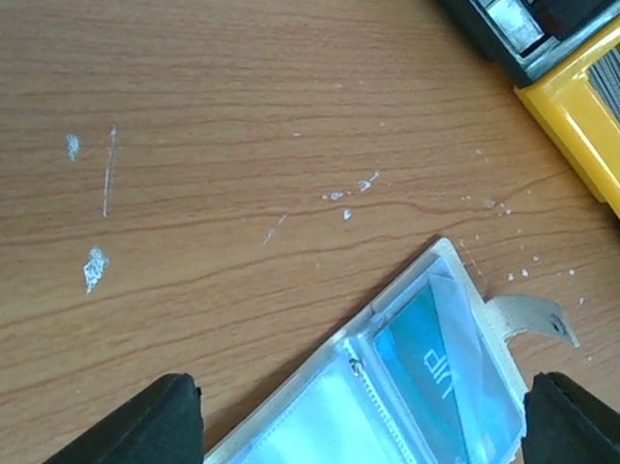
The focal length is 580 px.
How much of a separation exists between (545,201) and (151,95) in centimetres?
22.8

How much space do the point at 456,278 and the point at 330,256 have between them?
0.065 meters

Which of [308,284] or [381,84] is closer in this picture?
[308,284]

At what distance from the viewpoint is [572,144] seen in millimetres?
298

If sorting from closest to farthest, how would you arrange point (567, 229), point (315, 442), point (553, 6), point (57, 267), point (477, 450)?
point (57, 267), point (315, 442), point (477, 450), point (553, 6), point (567, 229)

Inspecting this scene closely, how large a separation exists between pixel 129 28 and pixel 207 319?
0.103 metres

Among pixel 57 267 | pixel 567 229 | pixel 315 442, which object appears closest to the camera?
pixel 57 267

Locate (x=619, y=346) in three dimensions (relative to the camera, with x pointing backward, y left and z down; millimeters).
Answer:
(-341, -190, 70)

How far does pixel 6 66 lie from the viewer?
0.175m

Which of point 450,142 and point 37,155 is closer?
point 37,155

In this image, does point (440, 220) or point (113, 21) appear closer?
point (113, 21)

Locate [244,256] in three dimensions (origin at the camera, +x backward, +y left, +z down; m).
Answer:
(-0.209, 0.023, 0.009)

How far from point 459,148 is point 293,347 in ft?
0.449

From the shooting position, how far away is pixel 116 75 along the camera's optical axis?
193 mm

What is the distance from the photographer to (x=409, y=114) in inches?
10.57

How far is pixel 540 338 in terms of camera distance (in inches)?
11.72

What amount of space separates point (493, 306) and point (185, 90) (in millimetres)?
173

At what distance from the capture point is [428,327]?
240 mm

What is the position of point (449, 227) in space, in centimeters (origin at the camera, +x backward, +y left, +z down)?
(-27.2, -6.7, -0.2)

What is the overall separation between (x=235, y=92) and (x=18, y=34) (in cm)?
7.3

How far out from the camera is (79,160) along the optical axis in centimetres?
18.3

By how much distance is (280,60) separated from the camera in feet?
0.756

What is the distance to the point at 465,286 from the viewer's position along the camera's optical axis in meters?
0.261
